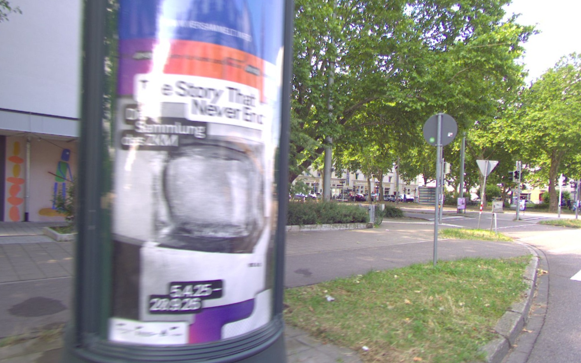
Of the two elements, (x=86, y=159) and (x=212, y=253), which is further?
(x=212, y=253)

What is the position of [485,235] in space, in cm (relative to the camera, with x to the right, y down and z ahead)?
(686, 186, 1396)

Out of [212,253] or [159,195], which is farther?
[212,253]

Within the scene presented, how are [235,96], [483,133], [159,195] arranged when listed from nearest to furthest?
[159,195] < [235,96] < [483,133]

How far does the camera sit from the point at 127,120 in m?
2.25

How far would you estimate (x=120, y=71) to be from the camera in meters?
2.23

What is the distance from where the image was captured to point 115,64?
2209 millimetres

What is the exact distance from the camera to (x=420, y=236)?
12.3 metres

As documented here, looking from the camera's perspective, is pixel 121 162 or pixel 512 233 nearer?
pixel 121 162

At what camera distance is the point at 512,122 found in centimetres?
4710

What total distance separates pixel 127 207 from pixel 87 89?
2.32 ft

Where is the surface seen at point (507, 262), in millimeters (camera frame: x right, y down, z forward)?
(4533, 1643, 8291)

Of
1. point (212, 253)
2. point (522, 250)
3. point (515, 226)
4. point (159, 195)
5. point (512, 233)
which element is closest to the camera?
point (159, 195)

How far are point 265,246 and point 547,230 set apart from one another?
16.0 metres

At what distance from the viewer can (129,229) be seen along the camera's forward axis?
2.21 m

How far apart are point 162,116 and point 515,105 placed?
52.1 m

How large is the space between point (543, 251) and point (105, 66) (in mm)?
12535

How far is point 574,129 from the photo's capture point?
40.6 m

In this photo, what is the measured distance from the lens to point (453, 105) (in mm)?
24369

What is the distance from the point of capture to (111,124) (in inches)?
87.6

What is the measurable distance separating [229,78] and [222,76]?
0.05 metres

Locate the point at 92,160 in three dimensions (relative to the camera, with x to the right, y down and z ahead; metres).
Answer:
(-1.17, -0.12, 2.22)

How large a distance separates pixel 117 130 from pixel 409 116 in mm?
29323
